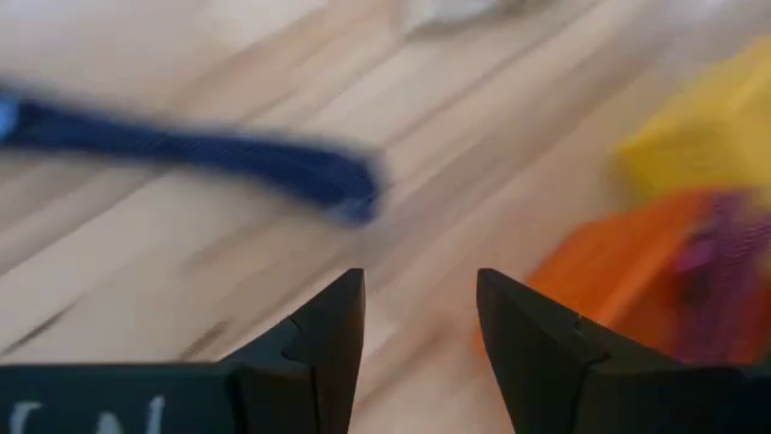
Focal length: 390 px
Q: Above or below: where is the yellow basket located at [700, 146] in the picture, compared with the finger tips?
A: above
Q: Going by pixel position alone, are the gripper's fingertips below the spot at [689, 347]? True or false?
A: false
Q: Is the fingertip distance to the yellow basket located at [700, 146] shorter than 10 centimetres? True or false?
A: false
